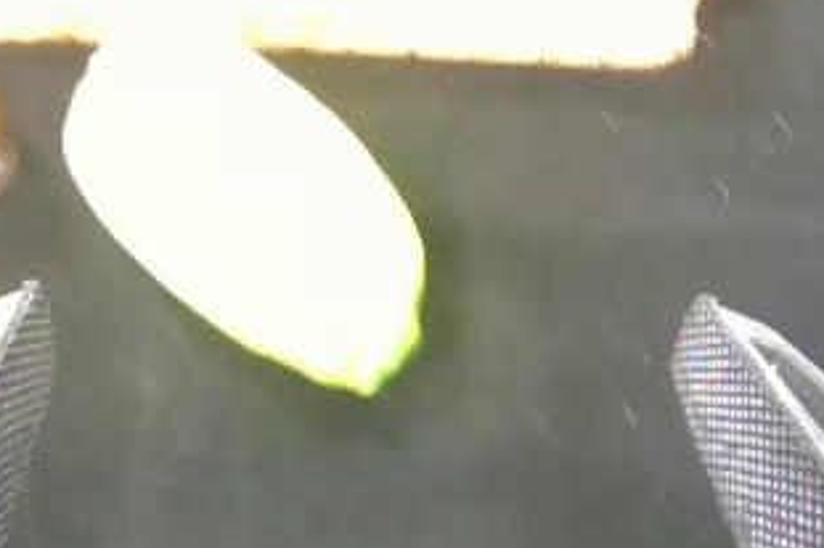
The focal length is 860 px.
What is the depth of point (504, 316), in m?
0.338
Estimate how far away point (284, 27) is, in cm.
40.2
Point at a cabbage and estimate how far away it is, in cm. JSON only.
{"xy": [239, 197], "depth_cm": 30.1}
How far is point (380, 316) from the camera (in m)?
0.295
